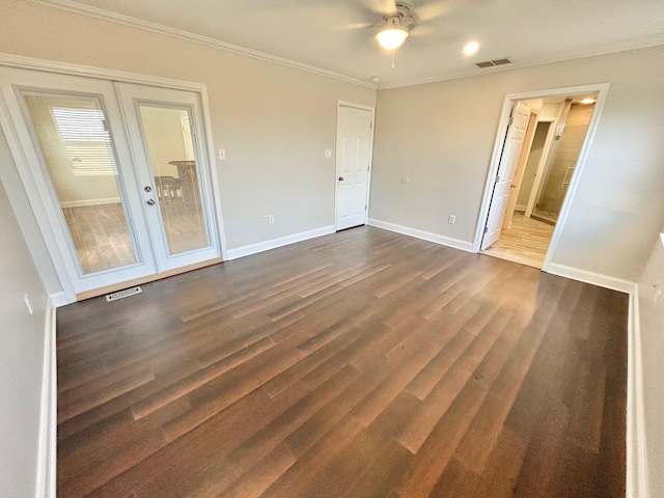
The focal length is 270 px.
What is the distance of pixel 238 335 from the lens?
2252 millimetres

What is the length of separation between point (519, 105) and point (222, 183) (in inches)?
163

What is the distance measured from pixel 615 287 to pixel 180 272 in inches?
206

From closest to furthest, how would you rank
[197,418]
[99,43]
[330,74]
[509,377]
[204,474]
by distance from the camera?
1. [204,474]
2. [197,418]
3. [509,377]
4. [99,43]
5. [330,74]

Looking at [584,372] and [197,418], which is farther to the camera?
[584,372]

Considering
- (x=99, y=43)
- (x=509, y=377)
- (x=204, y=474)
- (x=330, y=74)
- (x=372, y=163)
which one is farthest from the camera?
(x=372, y=163)

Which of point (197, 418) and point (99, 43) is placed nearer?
point (197, 418)

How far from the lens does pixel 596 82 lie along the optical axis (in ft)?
9.36

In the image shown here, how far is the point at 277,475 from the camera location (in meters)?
1.30

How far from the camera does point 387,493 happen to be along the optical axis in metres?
1.25

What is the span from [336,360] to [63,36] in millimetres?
3381

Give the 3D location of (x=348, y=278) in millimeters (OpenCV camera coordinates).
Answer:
(197, 362, 3256)

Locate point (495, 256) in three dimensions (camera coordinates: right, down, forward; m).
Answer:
(2.48, 0.12, 4.04)

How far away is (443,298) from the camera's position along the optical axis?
2873mm

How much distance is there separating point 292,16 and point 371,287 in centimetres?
267

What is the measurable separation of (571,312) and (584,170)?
5.50ft

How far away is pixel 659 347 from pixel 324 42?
12.0 ft

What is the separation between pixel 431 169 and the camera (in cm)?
436

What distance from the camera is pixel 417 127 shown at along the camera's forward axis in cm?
436

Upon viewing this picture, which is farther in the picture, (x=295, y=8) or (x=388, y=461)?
(x=295, y=8)

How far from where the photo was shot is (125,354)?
80.0 inches

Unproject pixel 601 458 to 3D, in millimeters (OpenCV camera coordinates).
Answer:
(1427, 1108, 1411)

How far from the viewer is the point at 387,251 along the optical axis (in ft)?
13.5
